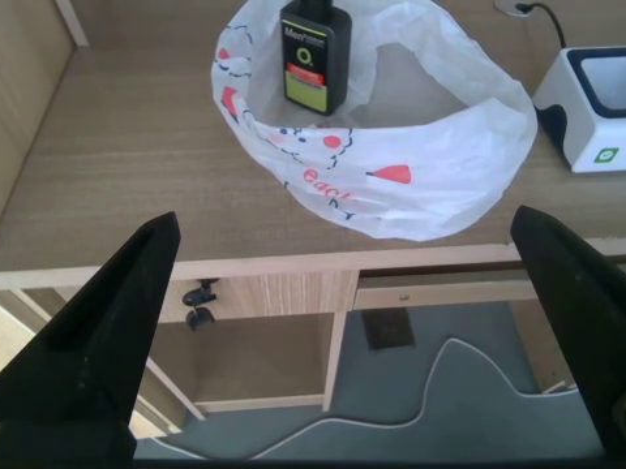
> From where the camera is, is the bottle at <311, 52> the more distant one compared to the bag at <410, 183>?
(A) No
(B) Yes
B
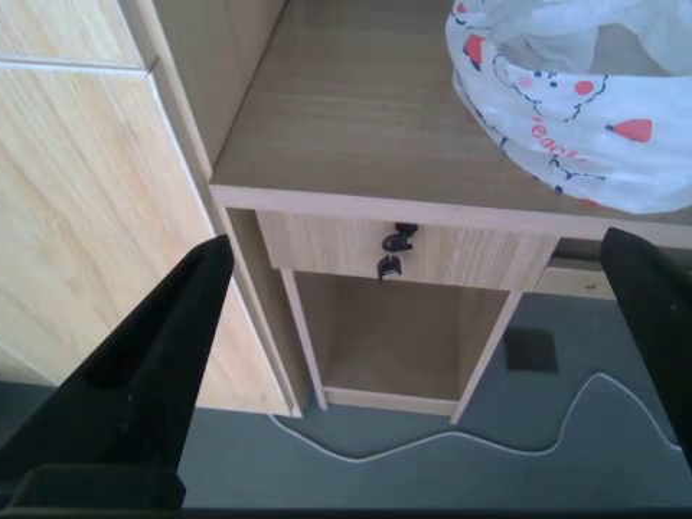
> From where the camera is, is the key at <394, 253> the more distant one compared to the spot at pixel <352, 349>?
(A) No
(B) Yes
A
